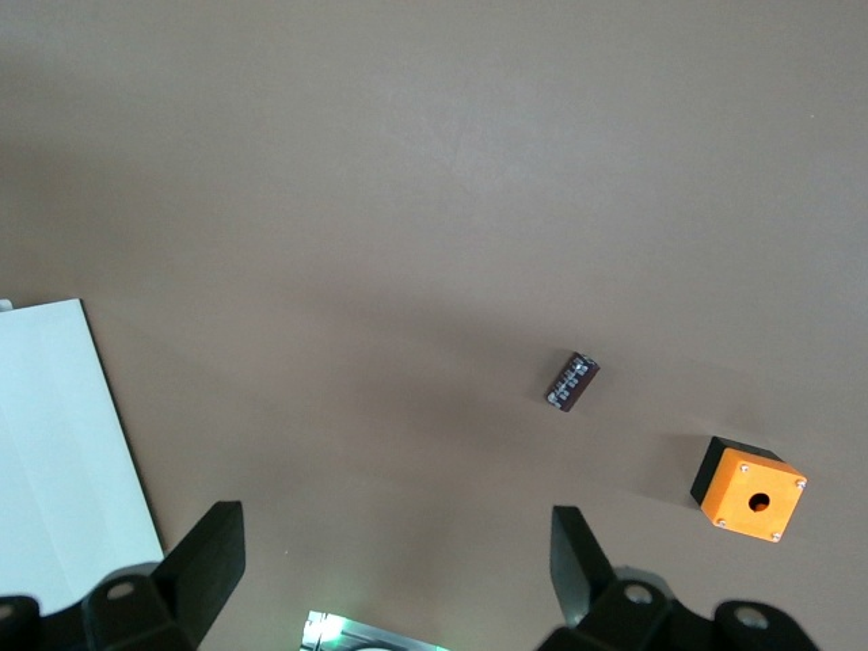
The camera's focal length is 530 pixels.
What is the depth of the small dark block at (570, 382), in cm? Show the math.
True span ≈ 6.4 cm
Edges: (554, 406), (588, 357)
Span in the image = sqrt((588 - 554)^2 + (406 - 357)^2) = 60 px
Depth = focal length * true span / span in the image = 530 * 6.4 / 60 = 56.5 cm
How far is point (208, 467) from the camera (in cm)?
64.5
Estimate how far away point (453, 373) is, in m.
0.59
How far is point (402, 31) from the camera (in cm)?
52.3
